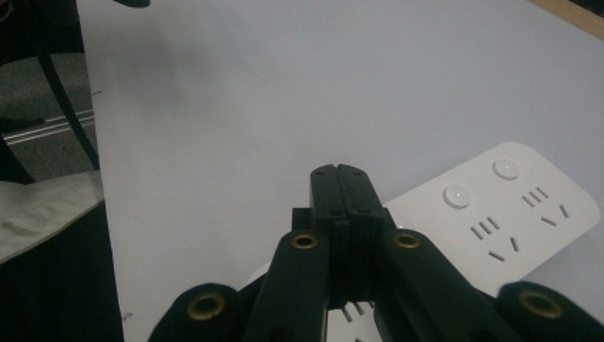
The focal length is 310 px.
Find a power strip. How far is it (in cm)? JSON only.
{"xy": [500, 207], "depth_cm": 17.6}
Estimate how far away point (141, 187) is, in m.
0.214
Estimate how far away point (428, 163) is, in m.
0.235
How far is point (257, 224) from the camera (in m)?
0.201
